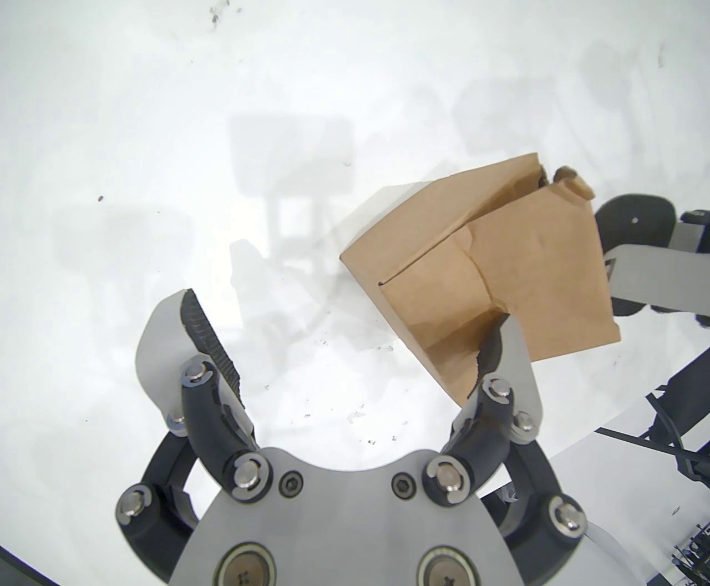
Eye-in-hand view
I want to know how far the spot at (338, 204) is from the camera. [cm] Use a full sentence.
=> The spot at (338, 204) has a depth from the camera of 16.1 cm.
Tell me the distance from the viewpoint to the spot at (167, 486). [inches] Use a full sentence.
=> The z-distance from the camera to the spot at (167, 486) is 2.7 in.
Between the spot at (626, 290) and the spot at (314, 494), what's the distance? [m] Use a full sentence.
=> Measured in 3D, the distance from the spot at (626, 290) to the spot at (314, 494) is 0.134 m.
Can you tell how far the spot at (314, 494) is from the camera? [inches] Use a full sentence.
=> The distance between the lens and the spot at (314, 494) is 2.2 in.
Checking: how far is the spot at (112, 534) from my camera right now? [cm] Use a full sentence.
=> The distance between the lens and the spot at (112, 534) is 20.3 cm.
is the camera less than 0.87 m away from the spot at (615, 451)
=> No.
